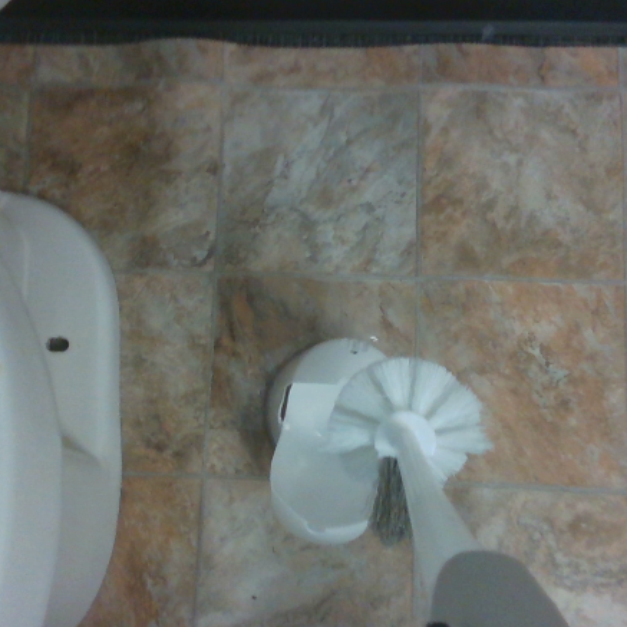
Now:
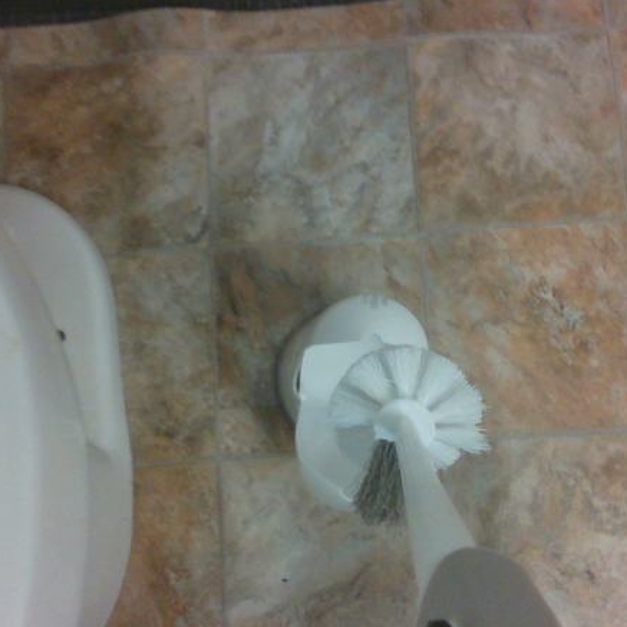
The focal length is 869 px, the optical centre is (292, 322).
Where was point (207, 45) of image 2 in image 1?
[231, 76]
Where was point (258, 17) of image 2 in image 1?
[283, 53]
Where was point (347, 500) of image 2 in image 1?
[313, 532]
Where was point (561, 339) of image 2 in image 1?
[543, 395]
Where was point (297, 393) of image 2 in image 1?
[281, 422]
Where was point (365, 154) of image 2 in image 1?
[371, 195]
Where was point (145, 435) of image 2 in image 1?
[136, 446]
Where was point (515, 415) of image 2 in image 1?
[490, 463]
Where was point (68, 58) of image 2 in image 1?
[97, 77]
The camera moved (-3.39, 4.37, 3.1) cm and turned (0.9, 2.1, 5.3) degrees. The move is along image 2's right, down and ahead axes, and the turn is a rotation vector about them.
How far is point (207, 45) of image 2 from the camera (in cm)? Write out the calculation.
Same point in image 1: (231, 76)
Lens distortion: small
Corrected for the turn = (231, 76) rotated by (-0.9, -2.1, -5.3) degrees = (177, 98)
Disparity in y = 98 - 45 = 53 px
Pixels from centre = 98 - 322 = -224 px
Depth = (focal length × move down - pixels from centre × move ahead) / disparity = (869 × 4.37 - (-224) × 3.1) / 53 = (3797.53 - (-694.4)) / 53 = 4491.93 / 53 = 84.8 cm
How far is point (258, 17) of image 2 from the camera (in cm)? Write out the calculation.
Same point in image 1: (283, 53)
Lens distortion: small
Corrected for the turn = (283, 53) rotated by (-0.9, -2.1, -5.3) degrees = (227, 71)
Disparity in y = 71 - 17 = 54 px
Pixels from centre = 71 - 322 = -251 px
Depth = (focal length × move down - pixels from centre × move ahead) / disparity = (869 × 4.37 - (-251) × 3.1) / 54 = (3797.53 - (-778.1)) / 54 = 4575.63 / 54 = 84.7 cm
